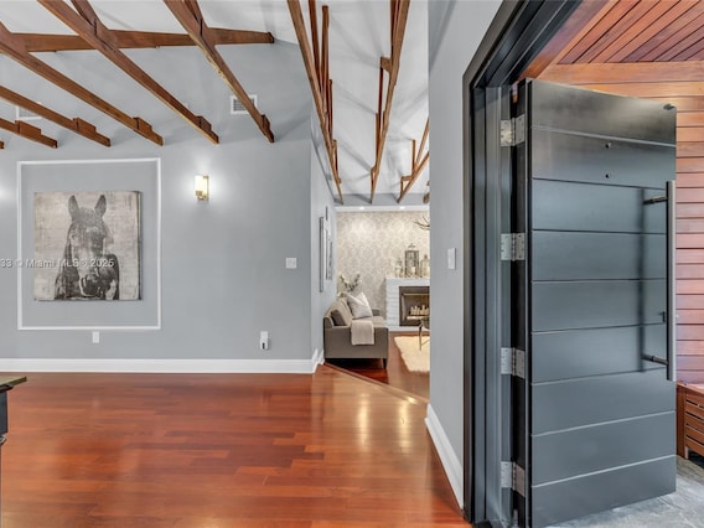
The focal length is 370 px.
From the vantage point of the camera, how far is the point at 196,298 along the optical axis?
13.8 ft

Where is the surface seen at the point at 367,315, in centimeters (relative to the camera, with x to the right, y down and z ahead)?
(26, 88, 623)

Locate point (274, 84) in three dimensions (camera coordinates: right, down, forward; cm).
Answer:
(-88, -204, 417)

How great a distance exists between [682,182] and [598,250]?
4.31ft

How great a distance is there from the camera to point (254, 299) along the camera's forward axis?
165 inches

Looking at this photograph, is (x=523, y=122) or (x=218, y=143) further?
(x=218, y=143)

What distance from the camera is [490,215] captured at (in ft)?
5.48

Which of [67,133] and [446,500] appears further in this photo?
[67,133]

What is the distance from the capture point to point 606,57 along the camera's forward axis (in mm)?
2362

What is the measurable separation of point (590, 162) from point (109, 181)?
4.66 metres

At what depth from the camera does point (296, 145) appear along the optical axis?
13.7 ft

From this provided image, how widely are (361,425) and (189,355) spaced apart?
240 cm

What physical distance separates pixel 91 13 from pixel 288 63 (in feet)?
6.97

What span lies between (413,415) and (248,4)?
396cm

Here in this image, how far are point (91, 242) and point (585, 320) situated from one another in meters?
4.78

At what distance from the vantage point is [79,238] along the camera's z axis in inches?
165

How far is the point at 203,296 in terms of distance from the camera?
4.21 m

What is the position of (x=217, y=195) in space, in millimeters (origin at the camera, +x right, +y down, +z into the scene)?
(-1543, -788, 4203)

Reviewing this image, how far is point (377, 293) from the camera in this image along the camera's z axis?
8586 millimetres

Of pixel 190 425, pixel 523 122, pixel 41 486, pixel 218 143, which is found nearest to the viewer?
pixel 523 122

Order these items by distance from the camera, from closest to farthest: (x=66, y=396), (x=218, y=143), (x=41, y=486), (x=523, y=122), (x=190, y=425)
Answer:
(x=523, y=122), (x=41, y=486), (x=190, y=425), (x=66, y=396), (x=218, y=143)

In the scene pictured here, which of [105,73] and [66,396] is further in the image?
[105,73]

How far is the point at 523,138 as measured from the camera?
1656 millimetres
